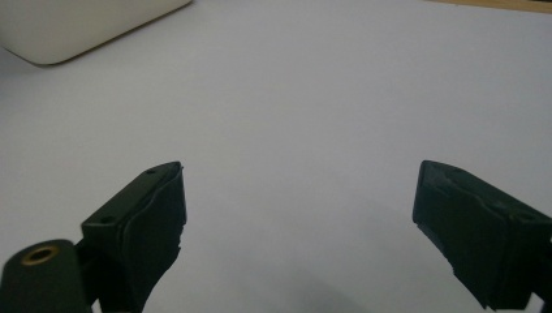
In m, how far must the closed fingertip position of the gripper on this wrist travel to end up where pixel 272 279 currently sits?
0.059

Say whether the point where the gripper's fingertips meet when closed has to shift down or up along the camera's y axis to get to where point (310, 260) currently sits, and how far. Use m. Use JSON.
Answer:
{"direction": "down", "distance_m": 0.046}

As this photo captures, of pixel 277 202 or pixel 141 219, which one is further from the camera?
pixel 277 202

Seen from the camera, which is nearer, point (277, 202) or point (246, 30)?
point (277, 202)

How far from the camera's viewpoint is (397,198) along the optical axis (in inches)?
6.36

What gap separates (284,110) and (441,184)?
6.27 inches

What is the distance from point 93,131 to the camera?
23.1 centimetres

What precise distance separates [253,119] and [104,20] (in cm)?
25.0

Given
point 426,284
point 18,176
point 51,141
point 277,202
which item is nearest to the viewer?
point 426,284

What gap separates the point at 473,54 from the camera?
10.30 inches

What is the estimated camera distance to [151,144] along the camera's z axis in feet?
0.700

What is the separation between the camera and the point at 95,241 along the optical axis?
6.2 cm

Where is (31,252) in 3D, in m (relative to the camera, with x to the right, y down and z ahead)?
(-0.053, 0.021, 0.061)

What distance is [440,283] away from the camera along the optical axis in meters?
0.129

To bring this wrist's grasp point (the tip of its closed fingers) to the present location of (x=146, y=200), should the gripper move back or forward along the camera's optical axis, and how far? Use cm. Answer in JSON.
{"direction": "back", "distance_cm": 4.0}

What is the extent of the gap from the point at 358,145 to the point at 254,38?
0.656 ft

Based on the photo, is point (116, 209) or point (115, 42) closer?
point (116, 209)

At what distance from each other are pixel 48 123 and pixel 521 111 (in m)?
0.377

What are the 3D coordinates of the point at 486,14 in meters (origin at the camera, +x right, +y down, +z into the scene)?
(0.237, -0.159, 0.316)

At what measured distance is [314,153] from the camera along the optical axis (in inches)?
7.58

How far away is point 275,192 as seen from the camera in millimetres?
173

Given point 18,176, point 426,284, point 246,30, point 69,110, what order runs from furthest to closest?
point 246,30, point 69,110, point 18,176, point 426,284

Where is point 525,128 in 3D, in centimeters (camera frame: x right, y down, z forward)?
(17.0, -1.9, 19.1)

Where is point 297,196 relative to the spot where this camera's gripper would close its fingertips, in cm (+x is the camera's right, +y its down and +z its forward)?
(0.4, 1.7, 5.7)

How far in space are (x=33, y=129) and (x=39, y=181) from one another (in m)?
0.072

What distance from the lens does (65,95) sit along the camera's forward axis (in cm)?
27.3

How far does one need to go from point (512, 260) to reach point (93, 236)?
3.59 inches
